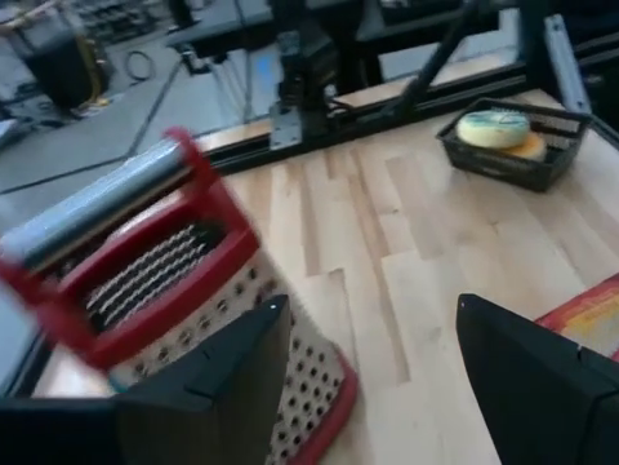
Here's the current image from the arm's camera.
- the pale iced doughnut near (x=493, y=129) lateral position vs fingertips: 7 inches right
- remaining fingertip advance to the pale iced doughnut near (x=493, y=129): 16 inches
